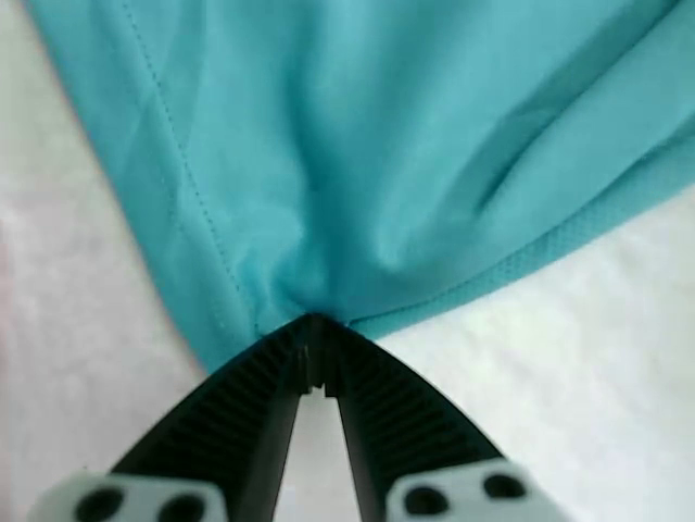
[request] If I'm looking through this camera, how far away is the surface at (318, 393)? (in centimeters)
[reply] 13.1 cm.
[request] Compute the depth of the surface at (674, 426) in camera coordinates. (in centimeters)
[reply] 12.1 cm.
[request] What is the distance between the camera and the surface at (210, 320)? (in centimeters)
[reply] 12.9 cm.
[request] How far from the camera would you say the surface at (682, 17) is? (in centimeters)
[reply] 10.8 cm.
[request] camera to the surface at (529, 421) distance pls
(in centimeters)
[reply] 12.6 cm.
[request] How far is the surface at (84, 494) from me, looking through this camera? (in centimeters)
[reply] 7.1 cm.
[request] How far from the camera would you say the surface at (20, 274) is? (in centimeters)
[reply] 13.7 cm.
